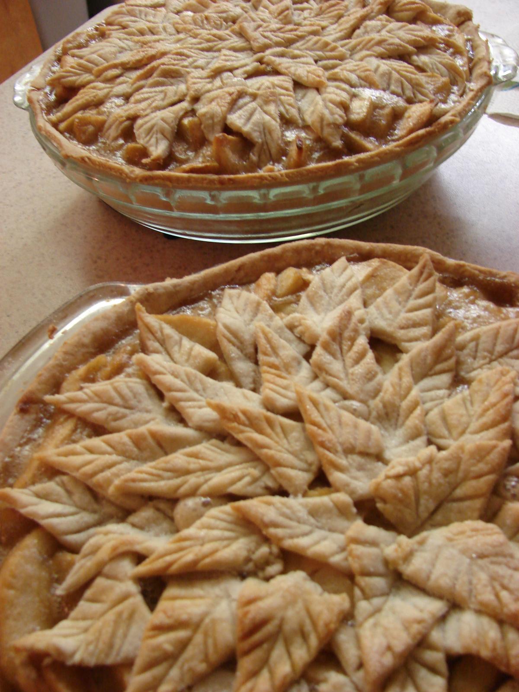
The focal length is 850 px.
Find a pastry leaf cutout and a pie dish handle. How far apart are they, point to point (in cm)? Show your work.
Pastry leaf cutout: at (119, 456), depth ~ 30.4 cm
Pie dish handle: at (25, 86), depth ~ 48.0 cm
Difference in the image plane ~ 20.3 cm
Depth difference = 48.0 - 30.4 = 17.6 cm
Distance = sqrt(difference in the image plane**2 + depth difference**2) = sqrt(20.3**2 + 17.6**2) = 26.9 cm
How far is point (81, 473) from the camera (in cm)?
30.1
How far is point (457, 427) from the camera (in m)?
0.303
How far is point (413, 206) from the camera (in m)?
0.461
